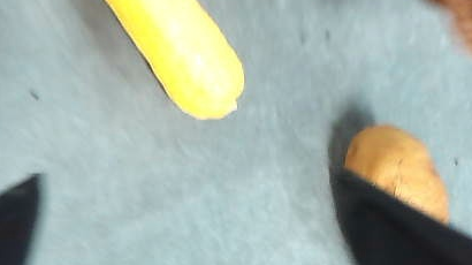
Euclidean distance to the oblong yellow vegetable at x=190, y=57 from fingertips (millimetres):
152
